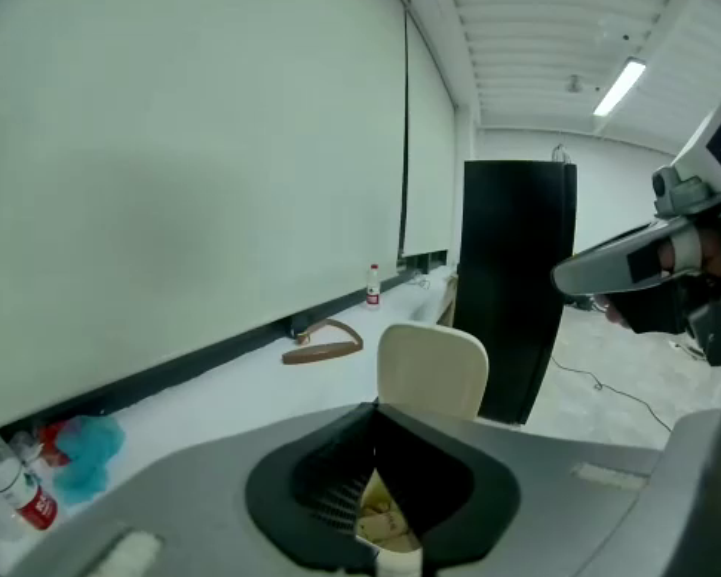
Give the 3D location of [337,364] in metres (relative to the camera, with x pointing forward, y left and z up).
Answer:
(0.619, 0.067, -0.217)

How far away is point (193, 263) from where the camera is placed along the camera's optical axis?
1.361 ft

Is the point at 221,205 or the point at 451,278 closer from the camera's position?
the point at 221,205

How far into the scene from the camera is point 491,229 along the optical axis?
69.8cm

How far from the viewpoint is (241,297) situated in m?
0.53

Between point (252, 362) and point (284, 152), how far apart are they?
23.63 inches

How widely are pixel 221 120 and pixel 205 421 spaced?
25.64 inches

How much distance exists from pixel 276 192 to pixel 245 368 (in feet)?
1.61

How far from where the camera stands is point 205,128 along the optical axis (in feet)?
1.23

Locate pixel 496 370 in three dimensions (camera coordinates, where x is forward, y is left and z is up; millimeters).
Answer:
(767, -536, -321)

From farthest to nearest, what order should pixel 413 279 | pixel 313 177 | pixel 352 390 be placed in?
pixel 413 279 → pixel 313 177 → pixel 352 390

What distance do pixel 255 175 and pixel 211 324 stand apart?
37.7cm

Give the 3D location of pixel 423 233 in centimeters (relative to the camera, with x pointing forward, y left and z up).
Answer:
(165.8, -48.0, 42.4)

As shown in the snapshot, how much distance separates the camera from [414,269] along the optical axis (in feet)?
6.36

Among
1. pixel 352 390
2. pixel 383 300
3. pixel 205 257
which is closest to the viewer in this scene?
pixel 205 257

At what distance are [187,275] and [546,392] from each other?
1602 millimetres

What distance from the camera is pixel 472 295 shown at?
776 mm

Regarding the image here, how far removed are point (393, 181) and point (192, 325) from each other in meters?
1.12

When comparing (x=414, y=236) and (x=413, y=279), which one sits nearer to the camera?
(x=414, y=236)

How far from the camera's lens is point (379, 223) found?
107.2cm

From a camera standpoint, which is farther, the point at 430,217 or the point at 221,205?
the point at 430,217

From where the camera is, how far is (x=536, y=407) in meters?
0.85

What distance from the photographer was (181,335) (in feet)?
1.31
